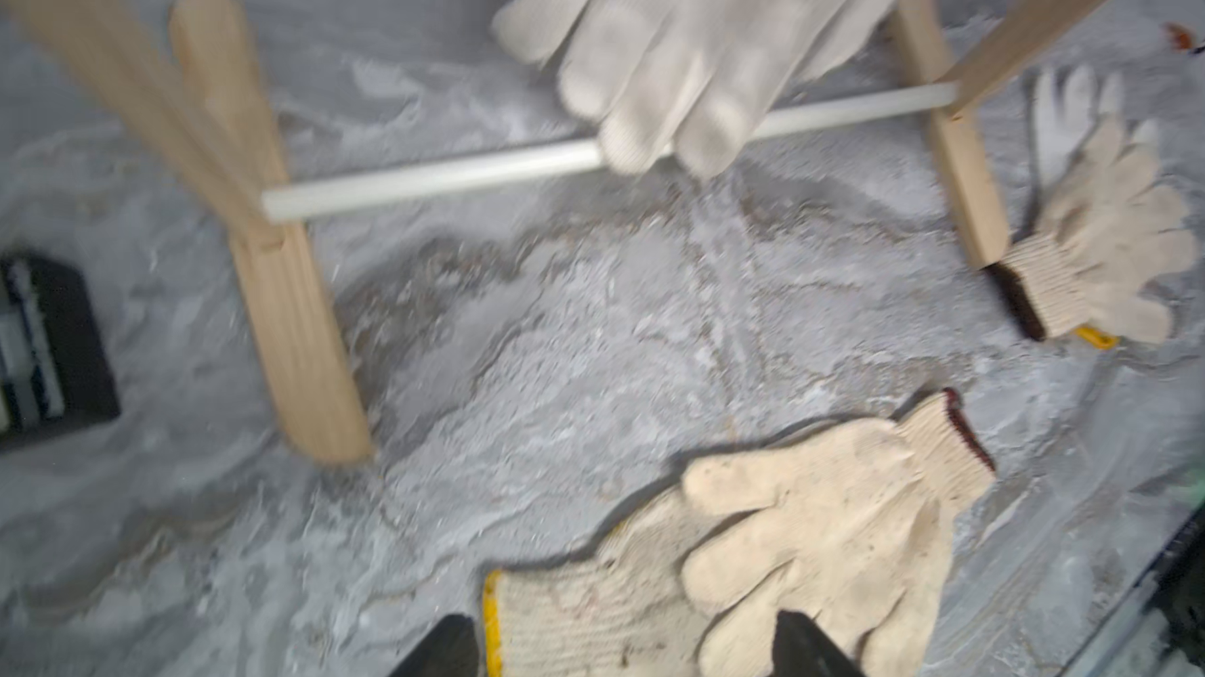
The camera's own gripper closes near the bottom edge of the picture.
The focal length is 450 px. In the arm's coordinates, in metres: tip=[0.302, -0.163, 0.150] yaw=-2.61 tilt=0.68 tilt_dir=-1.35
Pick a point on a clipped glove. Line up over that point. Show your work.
Clipped glove: pixel (676, 71)
Where the gripper would land: (561, 541)
Error right in the picture: about 0.038 m
Error up in the picture: about 0.195 m
Picture right, in the arm's axes = (cos(yaw), sin(yaw)) = (cos(-2.61), sin(-2.61)) = (-0.862, -0.507)
Picture up, in the arm's axes = (-sin(yaw), cos(yaw)) = (0.507, -0.862)
Move = error right * picture right + error up * picture up = 0.038 * (-0.862, -0.507) + 0.195 * (0.507, -0.862) = (0.066, -0.187) m
Goal = tip + move = (0.302, -0.163) + (0.066, -0.187) = (0.368, -0.350) m
Length of the move = sqrt(0.066^2 + (-0.187)^2) = 0.198 m
Already lined up (within 0.02 m)? 0.198 >= 0.02, so no
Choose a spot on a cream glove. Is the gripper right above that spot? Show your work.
Cream glove: pixel (595, 629)
Where the gripper would land: (561, 541)
Error right in the picture: about 0.016 m
Error up in the picture: about -0.038 m
Picture right, in the arm's axes = (cos(yaw), sin(yaw)) = (cos(-2.61), sin(-2.61)) = (-0.862, -0.507)
Picture up, in the arm's axes = (-sin(yaw), cos(yaw)) = (0.507, -0.862)
Move = error right * picture right + error up * picture up = 0.016 * (-0.862, -0.507) + (-0.038) * (0.507, -0.862) = (-0.033, 0.025) m
Goal = tip + move = (0.302, -0.163) + (-0.033, 0.025) = (0.269, -0.138) m
Length of the move = sqrt((-0.033)^2 + 0.025^2) = 0.041 m
Lined up (within 0.02 m)? 0.041 >= 0.02, so no
